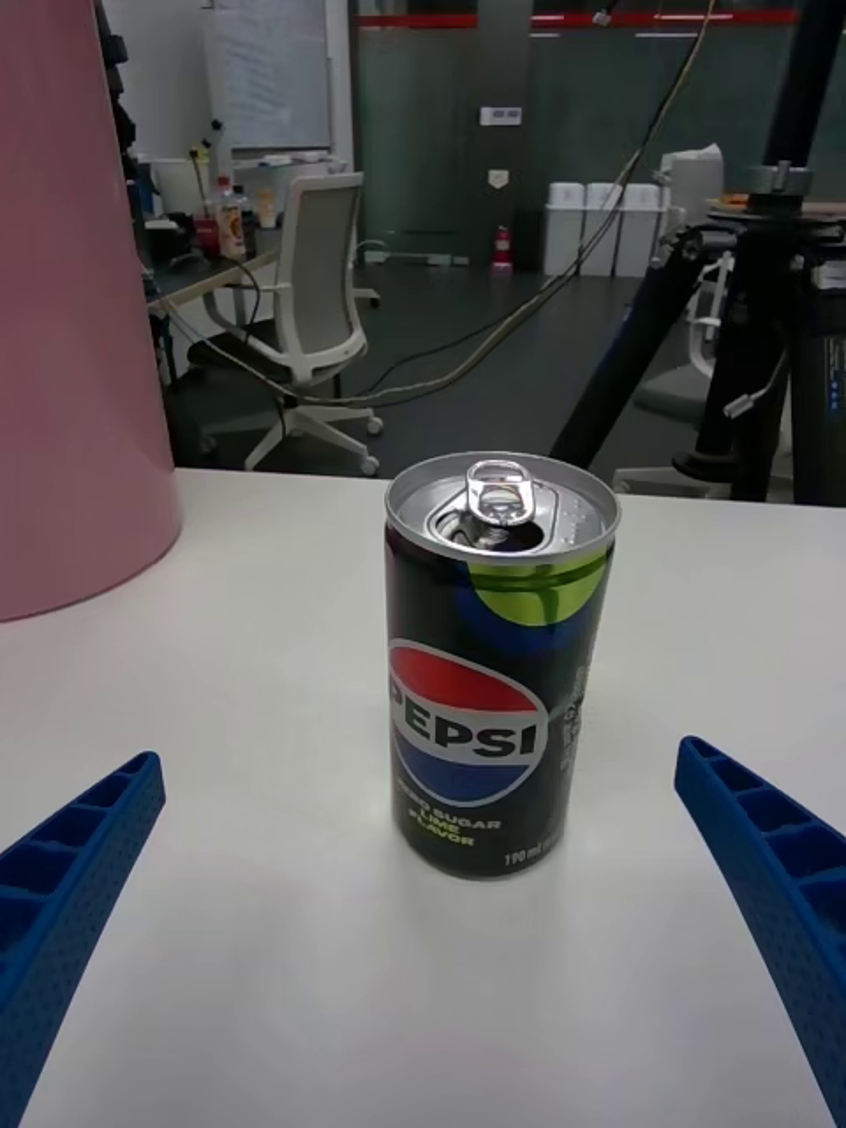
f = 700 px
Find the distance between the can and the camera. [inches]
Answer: about 5.7 in
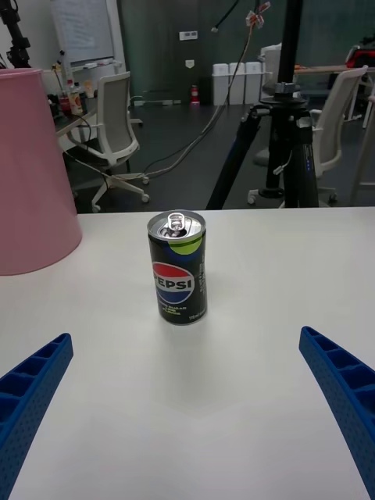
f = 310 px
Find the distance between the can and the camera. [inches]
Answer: about 10.5 in
